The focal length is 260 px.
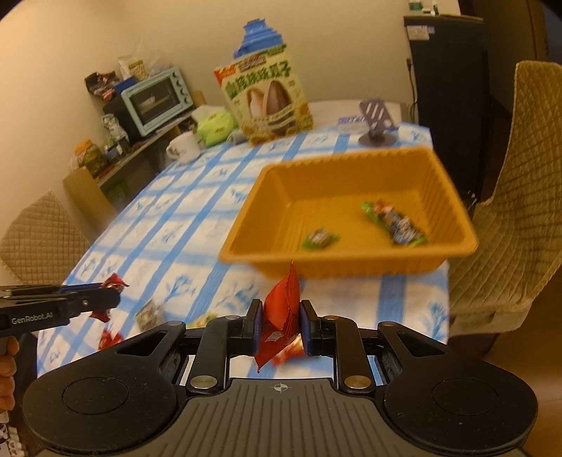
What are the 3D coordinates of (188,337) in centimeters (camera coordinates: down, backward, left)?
(3.3, -8.5, 3.3)

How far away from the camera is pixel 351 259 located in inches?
9.66

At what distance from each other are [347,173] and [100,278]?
1.776 feet

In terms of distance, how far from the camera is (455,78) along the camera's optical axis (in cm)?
63.3

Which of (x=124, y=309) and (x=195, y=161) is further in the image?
(x=195, y=161)

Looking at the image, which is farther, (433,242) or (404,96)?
(404,96)

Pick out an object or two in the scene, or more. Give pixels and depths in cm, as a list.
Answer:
- small green candy (320, 239): 34.2 cm
- long green-ended wrapper (395, 223): 31.1 cm
- bright red snack pouch (283, 309): 12.7 cm
- pale packet (148, 315): 32.7 cm

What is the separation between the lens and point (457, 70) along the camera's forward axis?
0.61 m

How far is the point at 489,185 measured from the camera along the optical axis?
2.794 ft

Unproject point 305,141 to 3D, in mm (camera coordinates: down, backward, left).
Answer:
(-259, -634, -61)

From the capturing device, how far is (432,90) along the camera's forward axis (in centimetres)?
71.0

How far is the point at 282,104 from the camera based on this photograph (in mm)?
624

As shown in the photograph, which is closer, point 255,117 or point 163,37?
point 255,117

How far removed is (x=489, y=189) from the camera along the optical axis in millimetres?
865

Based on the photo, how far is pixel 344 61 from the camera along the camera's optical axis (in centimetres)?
101.4

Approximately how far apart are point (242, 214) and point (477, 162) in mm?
995

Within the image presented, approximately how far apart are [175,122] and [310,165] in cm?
125.4

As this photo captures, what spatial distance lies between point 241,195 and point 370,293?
1.108 ft
